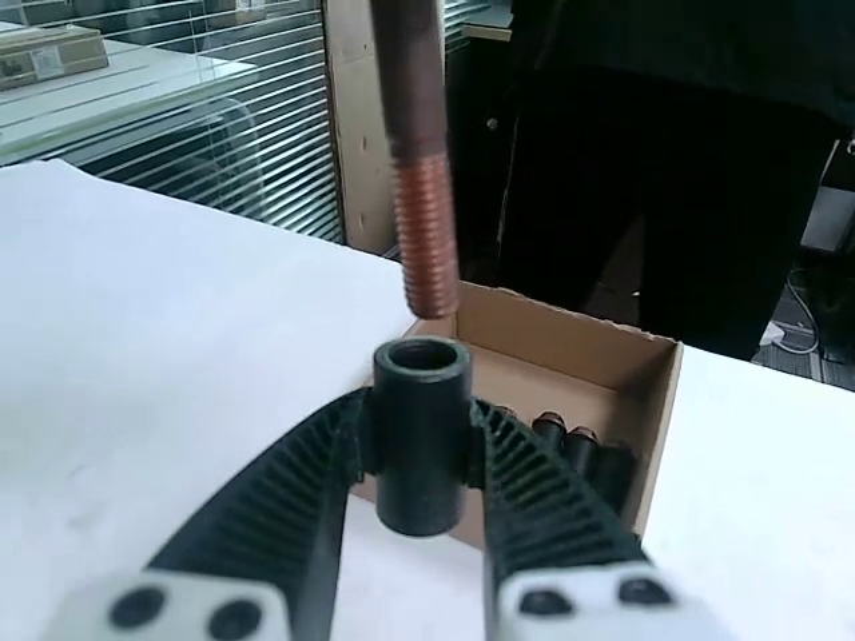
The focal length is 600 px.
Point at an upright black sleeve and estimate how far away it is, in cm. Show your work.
Position in the image: (421, 442)
Edges: (408, 339), (432, 536)
Span in pixels = √((432 − 408)² + (536 − 339)²) = 198 px
True span ≈ 4.5 cm
Depth = focal length × true span / span in pixels = 600 × 4.5 / 198 = 13.6 cm
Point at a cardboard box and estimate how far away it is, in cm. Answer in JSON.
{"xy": [641, 365], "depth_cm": 38.7}
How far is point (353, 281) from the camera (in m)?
0.506
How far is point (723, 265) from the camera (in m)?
0.777
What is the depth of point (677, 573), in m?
0.301
